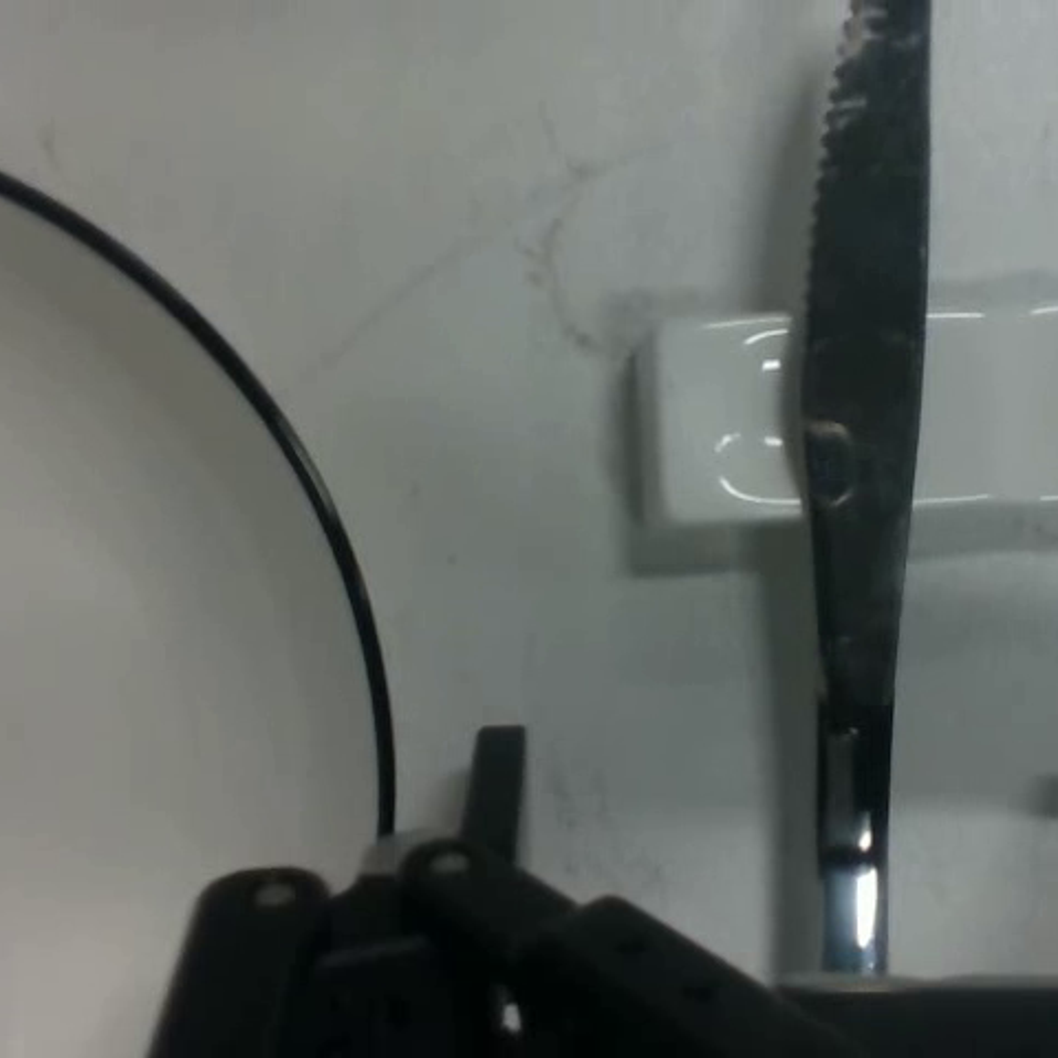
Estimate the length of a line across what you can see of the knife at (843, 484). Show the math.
True size ≈ 1.6 cm
Endpoints: (802, 482), (914, 489)
Size in pixels = √((914 - 802)² + (489 - 482)²) = 112 px
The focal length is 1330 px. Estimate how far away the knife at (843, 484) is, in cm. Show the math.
Distance from the camera = focal length × true size / size in pixels = 1330 × 1.6 / 112 = 19.0 cm
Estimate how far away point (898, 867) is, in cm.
20.0
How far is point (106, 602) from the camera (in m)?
0.20
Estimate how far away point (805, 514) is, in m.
0.19
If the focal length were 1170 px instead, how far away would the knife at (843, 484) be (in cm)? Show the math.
Distance from the camera = focal length × true size / size in pixels = 1170 × 1.6 / 112 = 16.7 cm
